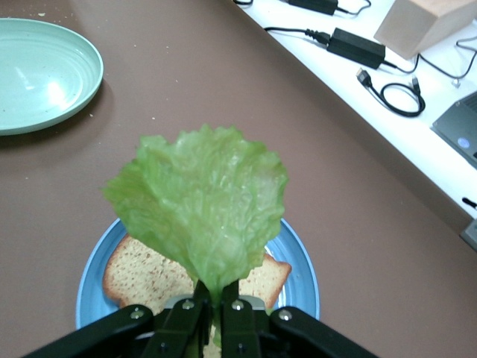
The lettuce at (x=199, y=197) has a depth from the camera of 14 centimetres.
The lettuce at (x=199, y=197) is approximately 8 centimetres in width.
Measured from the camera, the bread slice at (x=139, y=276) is 23 centimetres away.
